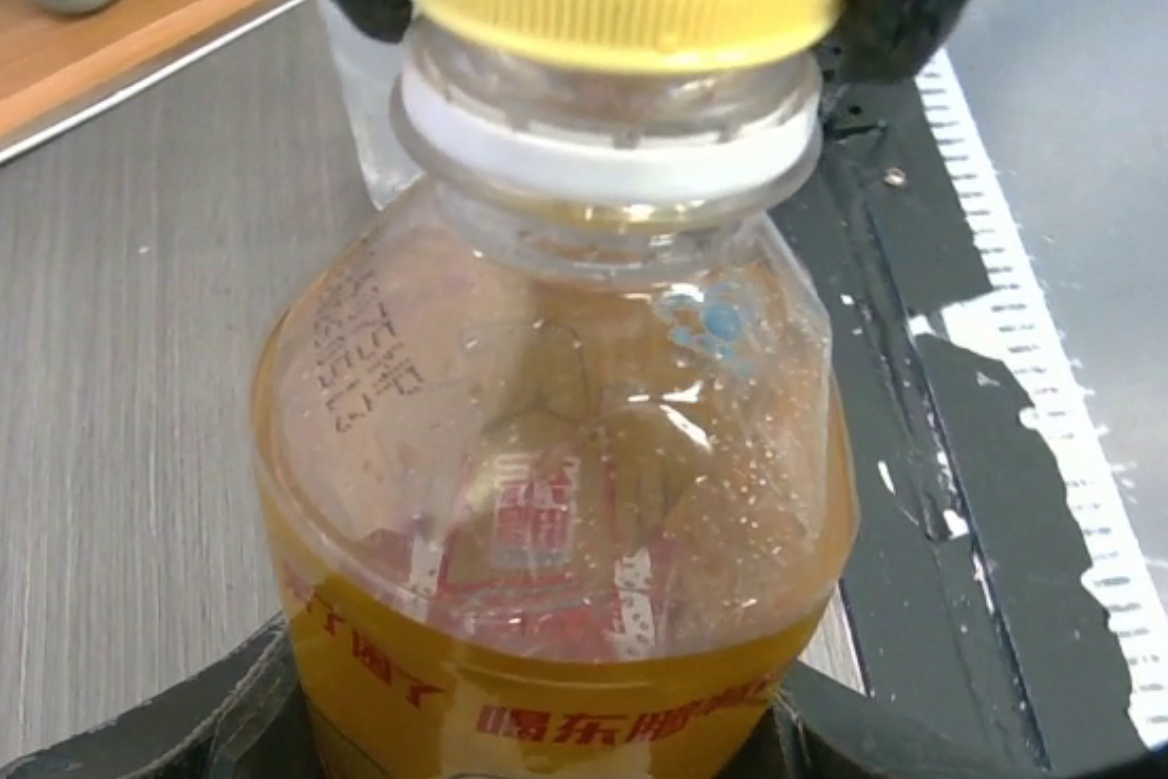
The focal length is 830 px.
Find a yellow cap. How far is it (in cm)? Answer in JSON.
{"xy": [598, 34], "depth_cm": 5.2}
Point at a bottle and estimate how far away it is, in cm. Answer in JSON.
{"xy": [560, 514], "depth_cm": 7.3}
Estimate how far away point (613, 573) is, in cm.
7.3
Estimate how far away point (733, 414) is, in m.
0.075
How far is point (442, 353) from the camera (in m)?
0.075
